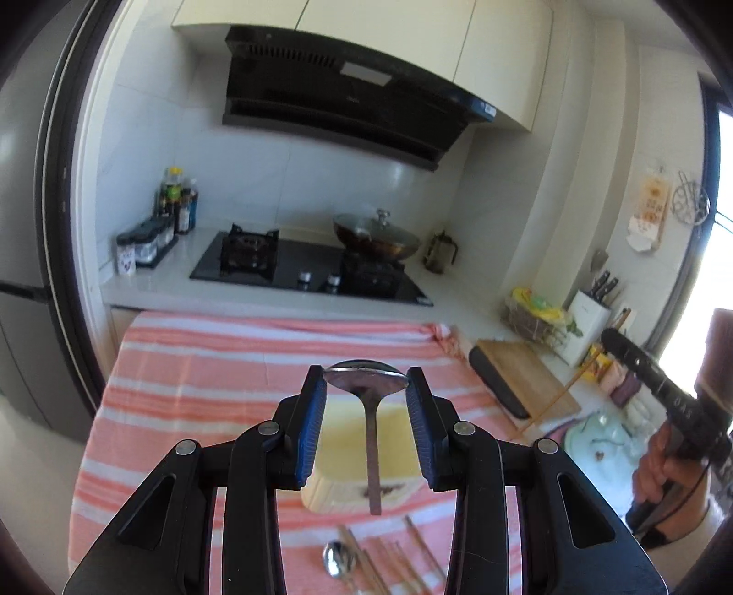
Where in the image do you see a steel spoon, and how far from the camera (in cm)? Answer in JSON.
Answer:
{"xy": [367, 382], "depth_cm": 11.0}

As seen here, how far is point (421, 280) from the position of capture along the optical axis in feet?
3.66

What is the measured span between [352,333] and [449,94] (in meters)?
0.80

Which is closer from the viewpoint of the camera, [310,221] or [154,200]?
[154,200]

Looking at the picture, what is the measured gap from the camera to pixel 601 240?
764mm

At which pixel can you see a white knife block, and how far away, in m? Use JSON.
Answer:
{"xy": [589, 316], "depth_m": 0.752}

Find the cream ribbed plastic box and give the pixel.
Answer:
(362, 440)

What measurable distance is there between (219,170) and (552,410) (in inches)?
53.26

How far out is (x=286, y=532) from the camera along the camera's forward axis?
27.6 centimetres

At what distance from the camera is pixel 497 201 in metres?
0.98

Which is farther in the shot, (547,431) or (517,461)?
(547,431)

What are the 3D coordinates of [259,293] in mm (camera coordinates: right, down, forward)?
(-269, -24, 693)

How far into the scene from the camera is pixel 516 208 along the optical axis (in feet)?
2.94

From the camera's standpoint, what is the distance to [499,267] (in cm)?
97.2

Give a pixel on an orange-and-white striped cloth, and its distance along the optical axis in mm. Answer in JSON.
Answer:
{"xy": [238, 362], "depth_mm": 535}

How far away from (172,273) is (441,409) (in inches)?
31.33

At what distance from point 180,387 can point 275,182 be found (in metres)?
0.89

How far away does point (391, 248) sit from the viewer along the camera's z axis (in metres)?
0.87

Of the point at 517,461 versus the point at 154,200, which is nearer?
the point at 517,461

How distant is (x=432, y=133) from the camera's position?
932 millimetres

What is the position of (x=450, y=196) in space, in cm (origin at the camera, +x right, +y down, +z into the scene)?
(41.6, -51.2, 125.2)
